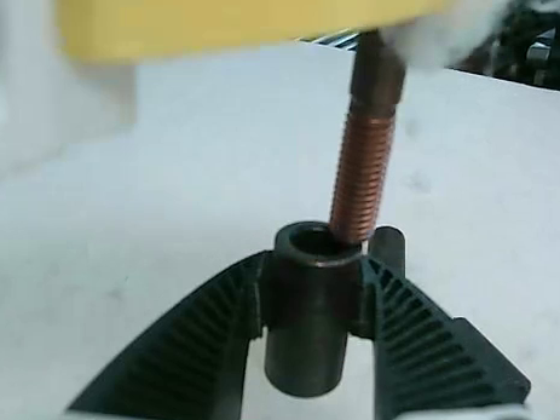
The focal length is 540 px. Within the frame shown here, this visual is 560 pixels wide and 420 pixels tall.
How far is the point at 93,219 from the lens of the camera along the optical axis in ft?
1.086

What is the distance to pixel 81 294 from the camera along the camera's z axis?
0.900ft

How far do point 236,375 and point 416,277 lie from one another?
0.601 feet

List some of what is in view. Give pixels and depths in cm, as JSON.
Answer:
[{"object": "sleeve", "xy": [307, 314], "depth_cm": 11.8}]

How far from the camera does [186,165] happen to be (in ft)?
1.251

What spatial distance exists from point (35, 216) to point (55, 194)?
0.025 meters

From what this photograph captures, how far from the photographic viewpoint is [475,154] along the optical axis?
0.369 m

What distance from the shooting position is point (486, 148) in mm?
374

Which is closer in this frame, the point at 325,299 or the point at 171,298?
the point at 325,299

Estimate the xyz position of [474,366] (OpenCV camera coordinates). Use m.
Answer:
(0.032, 0.026, 0.090)

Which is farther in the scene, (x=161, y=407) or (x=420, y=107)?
(x=420, y=107)

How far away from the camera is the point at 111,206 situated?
34.3 cm

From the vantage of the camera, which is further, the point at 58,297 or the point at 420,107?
the point at 420,107

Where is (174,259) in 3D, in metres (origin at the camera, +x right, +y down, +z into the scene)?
(-0.054, 0.025, 0.291)

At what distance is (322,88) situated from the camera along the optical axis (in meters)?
0.483

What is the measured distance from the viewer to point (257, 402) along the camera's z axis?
0.214m

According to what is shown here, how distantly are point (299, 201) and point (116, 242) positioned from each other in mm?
106

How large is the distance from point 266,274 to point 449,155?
0.281 m
